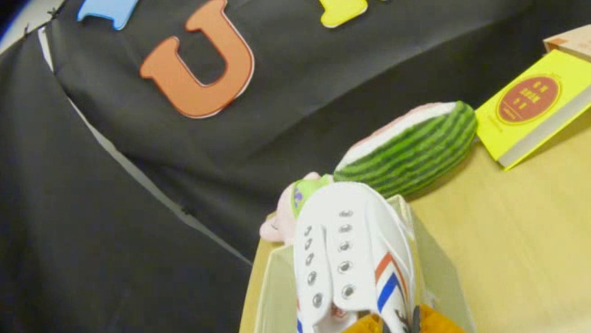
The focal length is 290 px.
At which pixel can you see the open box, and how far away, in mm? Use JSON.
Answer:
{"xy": [269, 316], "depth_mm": 290}

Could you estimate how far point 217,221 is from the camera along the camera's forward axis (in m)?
0.967

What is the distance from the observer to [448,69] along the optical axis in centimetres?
60.3

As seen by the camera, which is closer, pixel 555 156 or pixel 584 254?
pixel 584 254

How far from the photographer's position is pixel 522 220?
1.023ft

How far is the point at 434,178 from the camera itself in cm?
47.1

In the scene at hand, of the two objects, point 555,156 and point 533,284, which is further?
point 555,156

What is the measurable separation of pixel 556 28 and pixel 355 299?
879 millimetres

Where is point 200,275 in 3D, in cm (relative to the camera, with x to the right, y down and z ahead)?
(-34.8, 38.9, 88.4)

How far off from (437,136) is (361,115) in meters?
0.292

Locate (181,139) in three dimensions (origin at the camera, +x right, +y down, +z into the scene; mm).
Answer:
(-348, -94, 819)

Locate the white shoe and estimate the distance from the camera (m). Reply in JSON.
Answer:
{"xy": [354, 261], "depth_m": 0.142}

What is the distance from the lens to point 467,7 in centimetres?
51.1

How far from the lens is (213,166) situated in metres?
0.852

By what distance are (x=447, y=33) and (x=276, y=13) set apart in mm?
408

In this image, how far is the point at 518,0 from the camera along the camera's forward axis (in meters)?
0.457

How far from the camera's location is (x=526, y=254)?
0.266 meters

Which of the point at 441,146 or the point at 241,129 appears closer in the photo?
the point at 441,146

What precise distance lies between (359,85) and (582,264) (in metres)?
0.618
